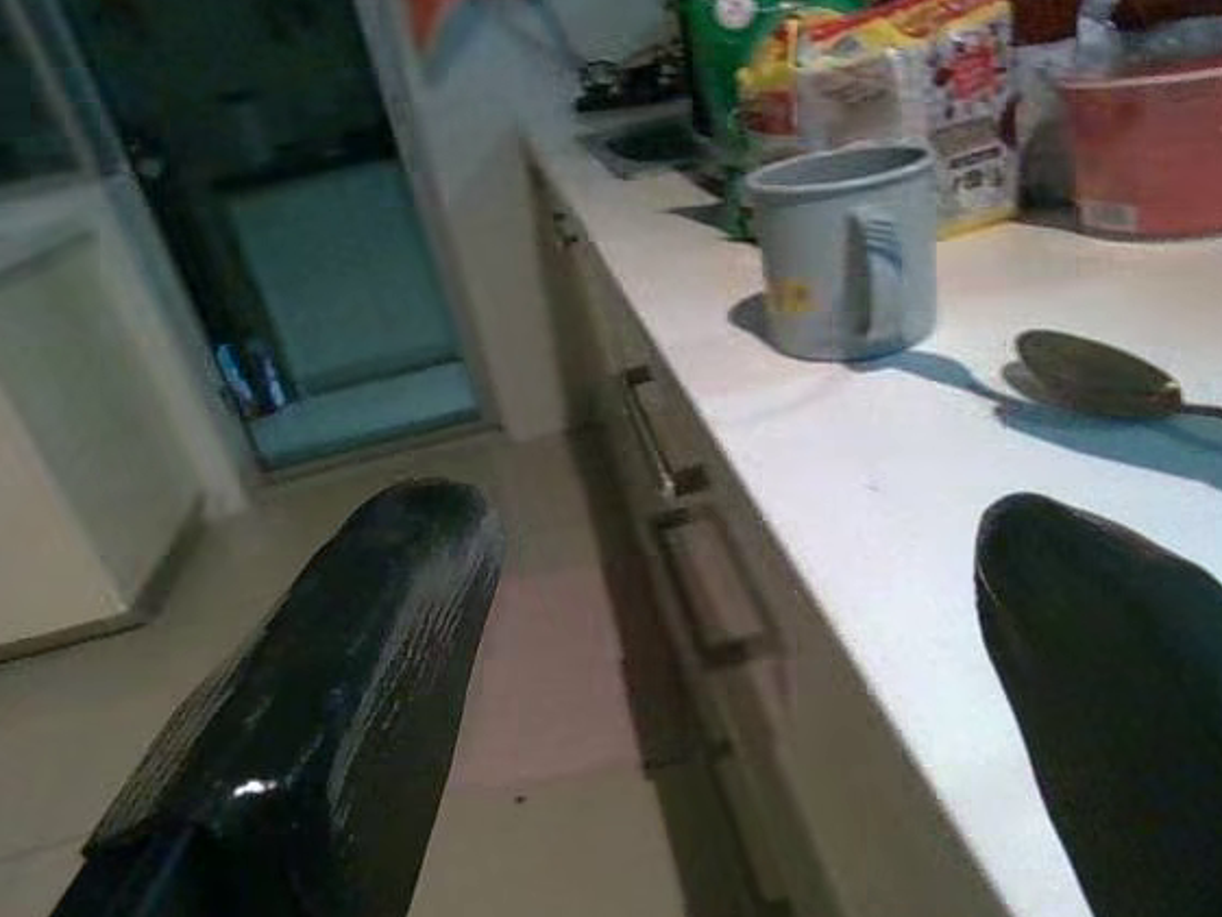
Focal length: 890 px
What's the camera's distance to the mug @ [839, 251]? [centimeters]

about 37.0 centimeters

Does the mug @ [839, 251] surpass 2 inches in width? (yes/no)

yes

